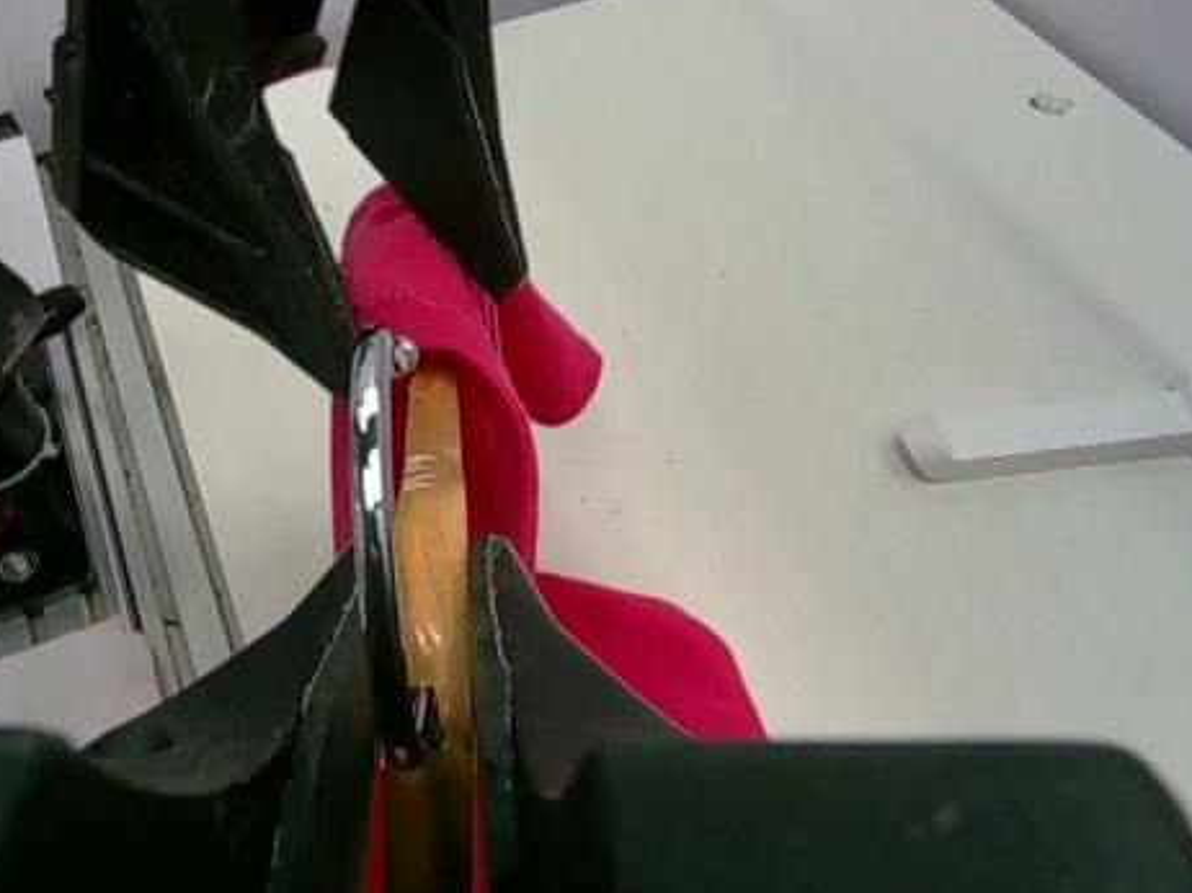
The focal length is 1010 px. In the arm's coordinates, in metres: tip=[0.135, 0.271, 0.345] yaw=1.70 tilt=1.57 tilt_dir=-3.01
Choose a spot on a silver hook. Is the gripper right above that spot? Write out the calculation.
Silver hook: at (406, 711)
Spot straight below the gripper: (435, 555)
Gap right in the picture ~ -0.003 m
Gap up in the picture ~ -0.028 m
Picture right, in the arm's axes = (cos(yaw), sin(yaw)) = (cos(1.70), sin(1.70)) = (-0.129, 0.992)
Picture up, in the arm's axes = (-sin(yaw), cos(yaw)) = (-0.992, -0.129)
Move = gap right * picture right + gap up * picture up = -0.003 * (-0.129, 0.992) + (-0.028) * (-0.992, -0.129) = (0.028, 0.001) m
New position = tip + move = (0.135, 0.271) + (0.028, 0.001) = (0.163, 0.272) m
Distance to move = sqrt(0.028**2 + 0.001**2) = 0.028 m
Lined up (within 0.02 m)? 0.028 >= 0.02, so no
